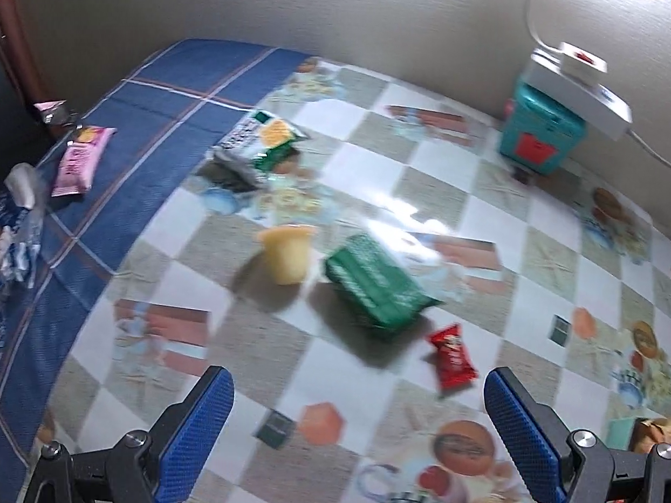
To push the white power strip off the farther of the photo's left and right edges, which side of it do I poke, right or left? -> right
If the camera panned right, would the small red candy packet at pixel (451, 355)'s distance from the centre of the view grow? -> no
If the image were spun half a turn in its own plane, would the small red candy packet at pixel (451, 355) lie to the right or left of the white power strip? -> right
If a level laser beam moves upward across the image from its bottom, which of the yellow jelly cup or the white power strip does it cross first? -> the yellow jelly cup
